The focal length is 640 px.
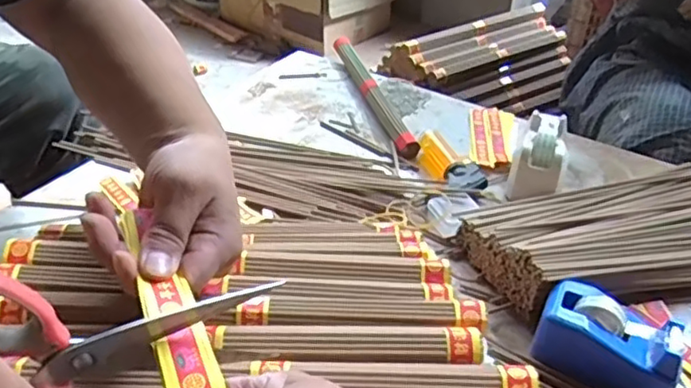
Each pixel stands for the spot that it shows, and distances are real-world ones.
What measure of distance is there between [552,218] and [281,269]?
25.9 centimetres

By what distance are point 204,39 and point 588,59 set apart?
1.30 m

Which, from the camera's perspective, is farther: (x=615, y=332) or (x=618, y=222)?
(x=618, y=222)

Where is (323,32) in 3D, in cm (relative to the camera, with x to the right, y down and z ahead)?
(-6.4, -47.1, 186.8)

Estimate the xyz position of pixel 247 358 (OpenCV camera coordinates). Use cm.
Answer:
(-5.8, 9.7, 37.5)

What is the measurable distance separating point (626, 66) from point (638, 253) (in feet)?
1.56

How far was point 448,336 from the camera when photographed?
0.39 metres

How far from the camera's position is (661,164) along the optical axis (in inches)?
28.30

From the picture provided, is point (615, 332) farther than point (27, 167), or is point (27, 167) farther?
point (27, 167)

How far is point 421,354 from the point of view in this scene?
0.39m

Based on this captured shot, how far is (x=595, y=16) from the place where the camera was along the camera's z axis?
176.7 cm

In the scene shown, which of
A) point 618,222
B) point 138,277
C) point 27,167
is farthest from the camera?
point 27,167

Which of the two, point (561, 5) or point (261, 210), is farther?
point (561, 5)

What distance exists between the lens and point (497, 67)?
1.09 m

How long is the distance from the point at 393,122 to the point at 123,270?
1.509 feet

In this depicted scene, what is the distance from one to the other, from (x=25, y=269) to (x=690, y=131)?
71.2cm

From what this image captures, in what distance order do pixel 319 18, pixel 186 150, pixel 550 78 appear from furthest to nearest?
pixel 319 18
pixel 550 78
pixel 186 150

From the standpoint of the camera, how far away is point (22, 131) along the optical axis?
77.4 centimetres

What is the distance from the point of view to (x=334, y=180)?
663 millimetres

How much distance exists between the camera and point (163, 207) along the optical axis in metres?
0.38

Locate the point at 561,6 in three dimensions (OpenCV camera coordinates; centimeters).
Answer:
(63.9, -55.4, 189.1)

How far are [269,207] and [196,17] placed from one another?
1637 mm

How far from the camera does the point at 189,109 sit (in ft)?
1.53
